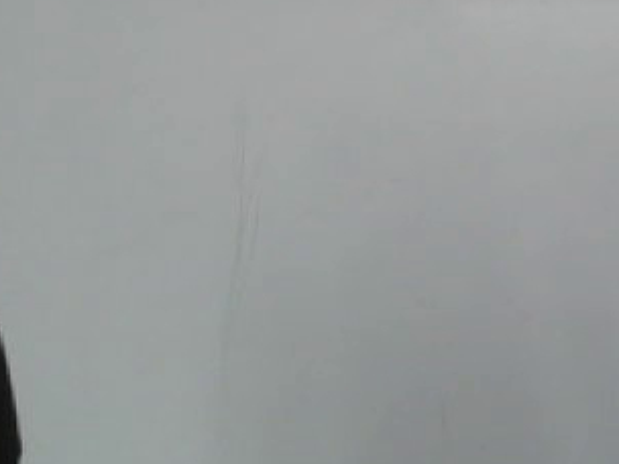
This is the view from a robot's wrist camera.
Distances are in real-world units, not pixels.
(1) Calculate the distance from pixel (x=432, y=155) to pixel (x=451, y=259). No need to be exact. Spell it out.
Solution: Six centimetres
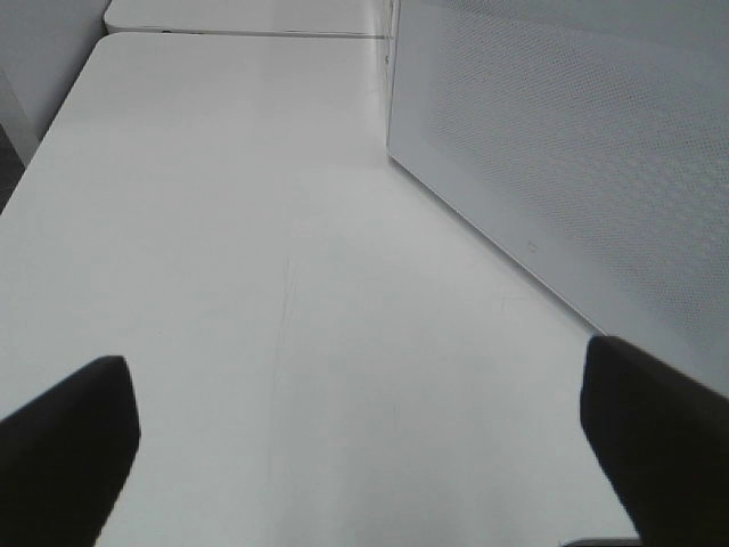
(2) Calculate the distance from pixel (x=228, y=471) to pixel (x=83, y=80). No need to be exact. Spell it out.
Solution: Forty-eight centimetres
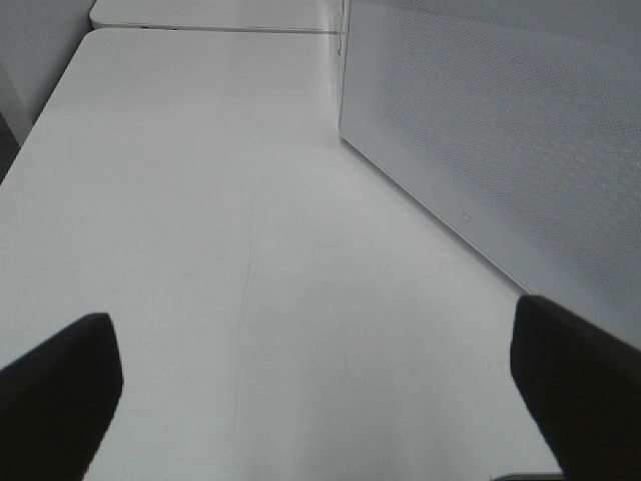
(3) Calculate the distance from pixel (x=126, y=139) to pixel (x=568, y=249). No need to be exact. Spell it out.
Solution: Forty-five centimetres
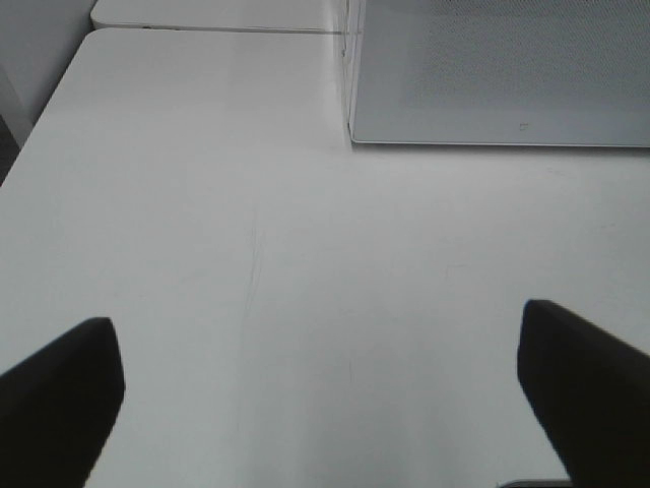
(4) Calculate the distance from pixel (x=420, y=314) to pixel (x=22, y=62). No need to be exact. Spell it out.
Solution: Fifty centimetres
